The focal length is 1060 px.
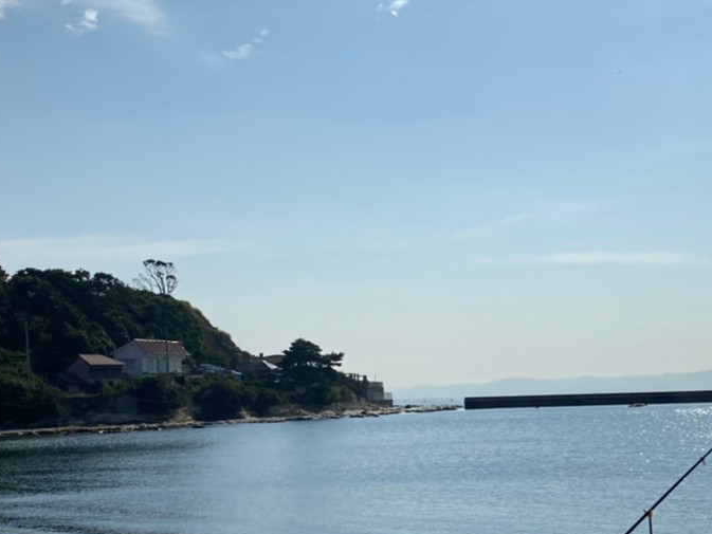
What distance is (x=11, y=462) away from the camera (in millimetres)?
53014

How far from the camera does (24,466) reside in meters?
50.1

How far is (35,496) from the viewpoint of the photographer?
115ft

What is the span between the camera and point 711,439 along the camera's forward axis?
69846 millimetres

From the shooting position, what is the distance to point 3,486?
3902cm

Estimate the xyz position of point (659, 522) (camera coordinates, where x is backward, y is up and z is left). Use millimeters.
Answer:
(-26062, -6372, -7519)

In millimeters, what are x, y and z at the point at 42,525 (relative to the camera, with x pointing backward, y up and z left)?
(-26848, -6662, 8055)

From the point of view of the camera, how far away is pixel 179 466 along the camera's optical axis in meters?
50.7

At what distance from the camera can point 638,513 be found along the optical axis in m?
27.4

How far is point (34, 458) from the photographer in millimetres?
56682

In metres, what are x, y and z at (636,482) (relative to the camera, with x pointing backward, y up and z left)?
(-37.53, -7.73, -9.98)

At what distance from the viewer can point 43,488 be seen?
38608 millimetres
